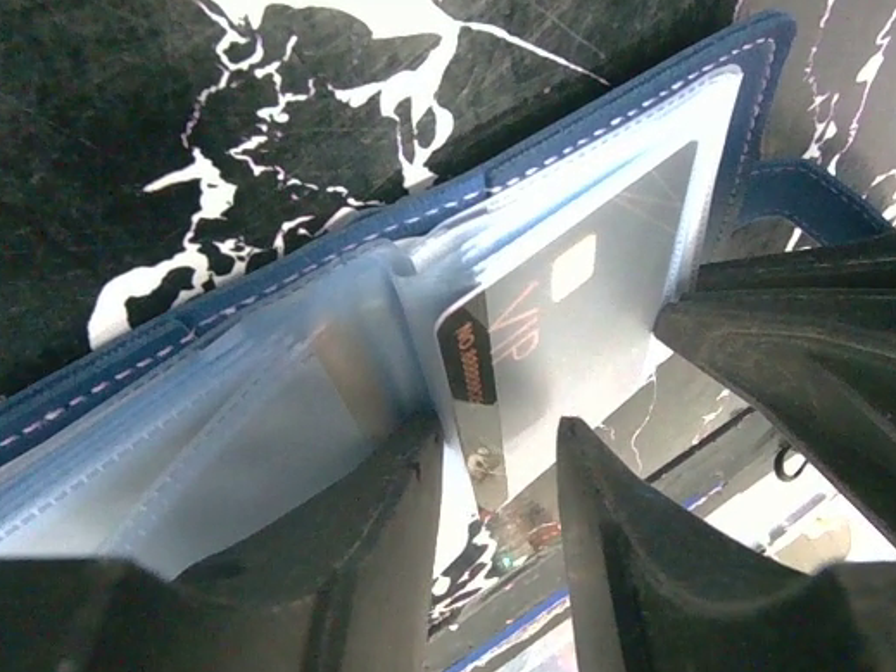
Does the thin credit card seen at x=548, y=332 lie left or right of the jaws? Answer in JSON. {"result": "right"}
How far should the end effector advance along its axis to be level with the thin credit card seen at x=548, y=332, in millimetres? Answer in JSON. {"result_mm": 9}
